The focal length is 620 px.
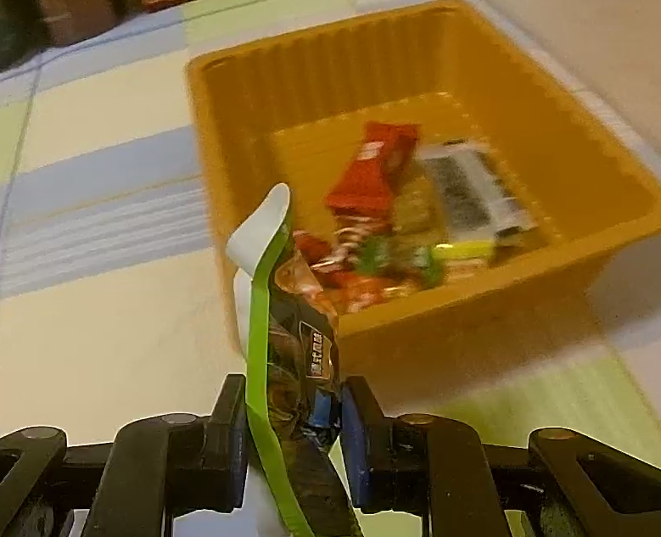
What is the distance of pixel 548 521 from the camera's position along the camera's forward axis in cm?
7.7

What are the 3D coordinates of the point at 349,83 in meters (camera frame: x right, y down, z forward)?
(0.015, -0.135, 0.453)

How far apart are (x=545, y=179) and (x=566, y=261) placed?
123 millimetres

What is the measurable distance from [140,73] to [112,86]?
30 millimetres

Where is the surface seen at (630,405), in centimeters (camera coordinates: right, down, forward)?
(14.3, 6.6, 27.4)

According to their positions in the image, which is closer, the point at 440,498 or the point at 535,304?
the point at 440,498

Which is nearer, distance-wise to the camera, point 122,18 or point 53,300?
point 53,300

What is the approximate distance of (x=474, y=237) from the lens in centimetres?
33.8

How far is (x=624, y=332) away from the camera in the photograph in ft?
0.992

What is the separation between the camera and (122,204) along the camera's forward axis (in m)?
0.434

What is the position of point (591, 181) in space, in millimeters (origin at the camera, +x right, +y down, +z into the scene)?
(141, -46, 320)

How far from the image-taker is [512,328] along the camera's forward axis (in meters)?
0.314

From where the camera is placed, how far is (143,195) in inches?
17.17

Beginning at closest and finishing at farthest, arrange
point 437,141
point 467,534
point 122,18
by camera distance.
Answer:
point 467,534, point 437,141, point 122,18

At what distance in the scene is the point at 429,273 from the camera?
33.2 cm

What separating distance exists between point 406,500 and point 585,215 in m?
0.275

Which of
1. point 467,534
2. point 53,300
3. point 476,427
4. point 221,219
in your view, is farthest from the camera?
point 53,300

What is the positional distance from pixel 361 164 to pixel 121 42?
0.386 metres

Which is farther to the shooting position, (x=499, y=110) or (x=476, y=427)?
(x=499, y=110)

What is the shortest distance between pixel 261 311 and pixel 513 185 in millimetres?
287

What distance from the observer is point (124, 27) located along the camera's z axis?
0.651 metres

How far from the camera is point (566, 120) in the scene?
1.100 feet

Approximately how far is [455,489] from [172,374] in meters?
0.271
